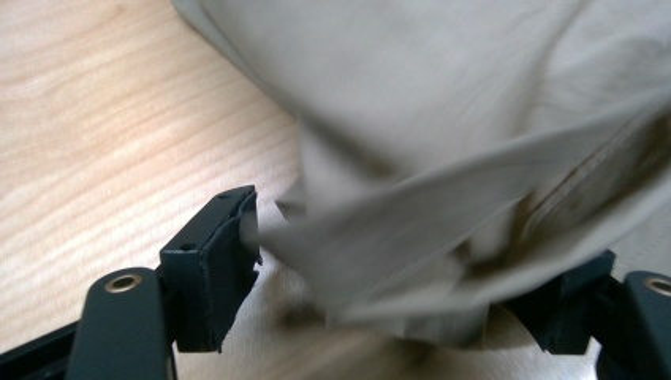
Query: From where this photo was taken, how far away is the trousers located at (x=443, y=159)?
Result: 10.7 centimetres
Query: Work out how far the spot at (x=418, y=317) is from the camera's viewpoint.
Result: 8.3 centimetres
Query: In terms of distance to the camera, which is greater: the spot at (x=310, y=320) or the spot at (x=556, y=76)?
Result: the spot at (x=556, y=76)
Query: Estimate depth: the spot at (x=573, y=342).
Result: 6.5 centimetres
